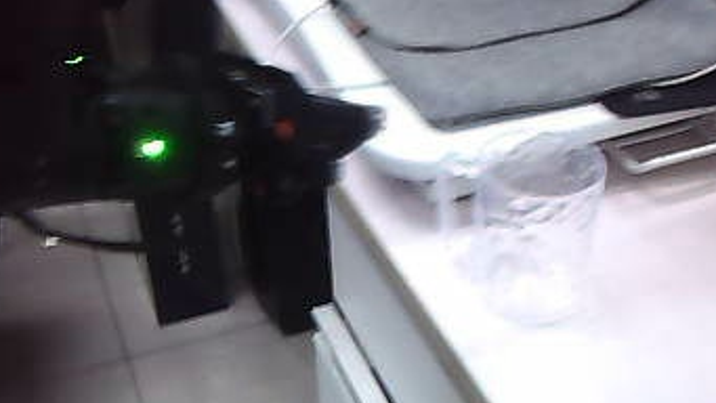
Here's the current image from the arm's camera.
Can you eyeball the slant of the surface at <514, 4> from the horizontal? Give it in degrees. 7
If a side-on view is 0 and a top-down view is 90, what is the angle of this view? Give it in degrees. 35
